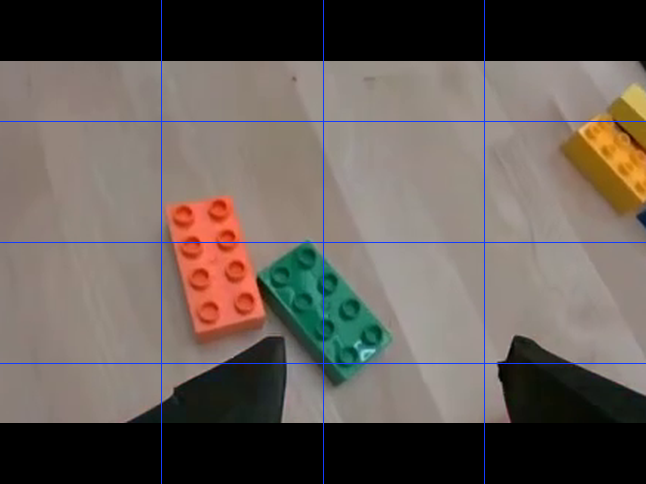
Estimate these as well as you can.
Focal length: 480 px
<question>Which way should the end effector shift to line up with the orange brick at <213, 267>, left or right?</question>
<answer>left</answer>
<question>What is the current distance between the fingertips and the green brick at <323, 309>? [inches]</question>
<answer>~4.6 inches</answer>
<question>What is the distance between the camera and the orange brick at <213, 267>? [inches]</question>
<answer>~8.5 inches</answer>
